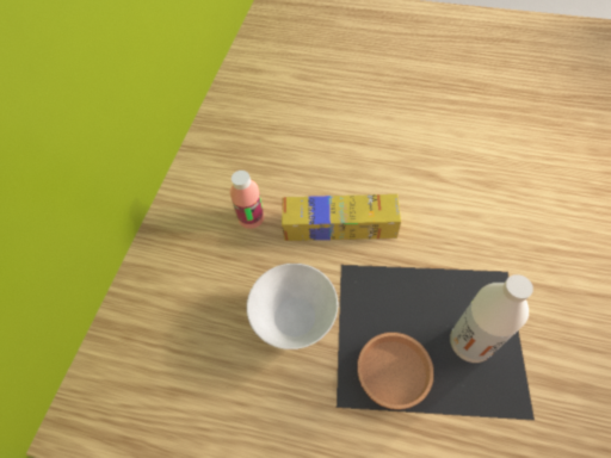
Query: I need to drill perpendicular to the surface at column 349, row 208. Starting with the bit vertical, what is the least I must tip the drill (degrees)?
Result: 0
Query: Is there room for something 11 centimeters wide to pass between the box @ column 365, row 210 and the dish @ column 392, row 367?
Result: yes
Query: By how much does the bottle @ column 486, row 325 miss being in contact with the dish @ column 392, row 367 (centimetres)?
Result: 5
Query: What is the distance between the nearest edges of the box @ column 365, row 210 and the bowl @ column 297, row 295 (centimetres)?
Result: 8
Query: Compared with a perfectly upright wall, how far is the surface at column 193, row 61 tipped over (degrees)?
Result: 0
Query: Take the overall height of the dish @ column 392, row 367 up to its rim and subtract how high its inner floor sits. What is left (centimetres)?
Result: 2
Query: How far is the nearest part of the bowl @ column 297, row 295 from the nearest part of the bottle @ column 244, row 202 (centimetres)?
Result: 12
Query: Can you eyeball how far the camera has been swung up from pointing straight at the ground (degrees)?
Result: 31
